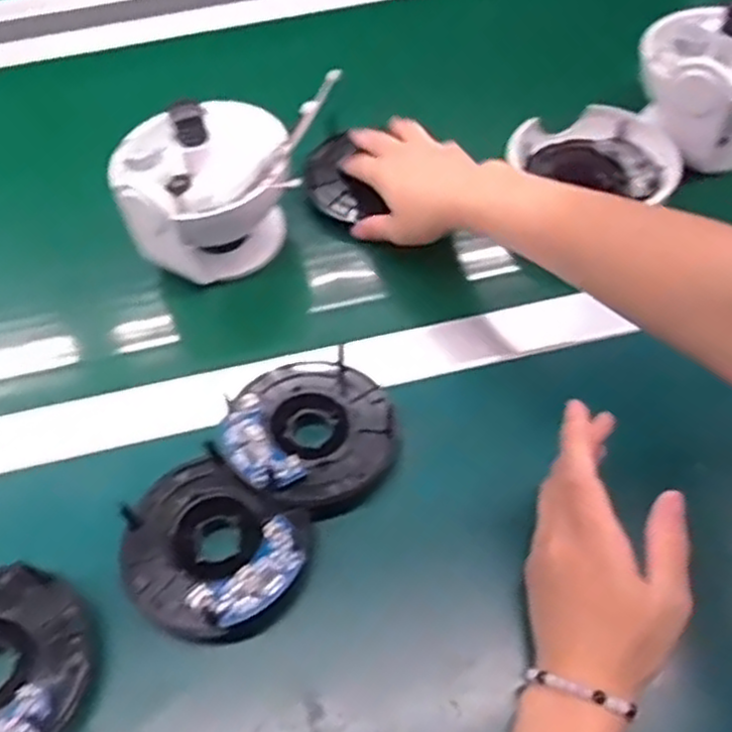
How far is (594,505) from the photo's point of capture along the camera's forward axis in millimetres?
350

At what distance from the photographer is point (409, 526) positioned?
57.7 cm

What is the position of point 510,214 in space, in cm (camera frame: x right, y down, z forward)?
(8.5, -8.9, 44.9)

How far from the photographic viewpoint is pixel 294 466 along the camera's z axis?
1.424ft

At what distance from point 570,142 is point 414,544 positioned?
0.335 meters

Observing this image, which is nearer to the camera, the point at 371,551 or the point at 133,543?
the point at 133,543

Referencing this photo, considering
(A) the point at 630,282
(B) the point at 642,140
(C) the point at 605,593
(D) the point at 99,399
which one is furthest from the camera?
(B) the point at 642,140

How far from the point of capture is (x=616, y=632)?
34.5cm

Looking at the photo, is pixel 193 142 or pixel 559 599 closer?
pixel 559 599

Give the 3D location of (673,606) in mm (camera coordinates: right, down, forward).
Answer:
(137, 107, 341)

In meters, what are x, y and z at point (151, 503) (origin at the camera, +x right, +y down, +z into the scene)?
(-0.123, 0.079, 0.439)

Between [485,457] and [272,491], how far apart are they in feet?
0.587

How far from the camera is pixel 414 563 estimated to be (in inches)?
23.08

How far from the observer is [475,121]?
3.080ft

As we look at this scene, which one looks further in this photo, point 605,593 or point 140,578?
point 140,578

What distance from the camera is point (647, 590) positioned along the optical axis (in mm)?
342

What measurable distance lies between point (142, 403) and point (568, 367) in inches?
11.04

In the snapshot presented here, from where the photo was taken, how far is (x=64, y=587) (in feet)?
1.358

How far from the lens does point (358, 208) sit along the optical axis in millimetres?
569

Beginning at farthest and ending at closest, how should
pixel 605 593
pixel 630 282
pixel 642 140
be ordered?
pixel 642 140
pixel 630 282
pixel 605 593

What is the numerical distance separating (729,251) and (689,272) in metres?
0.020

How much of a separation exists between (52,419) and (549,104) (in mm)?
729

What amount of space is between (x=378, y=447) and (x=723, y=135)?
370 mm
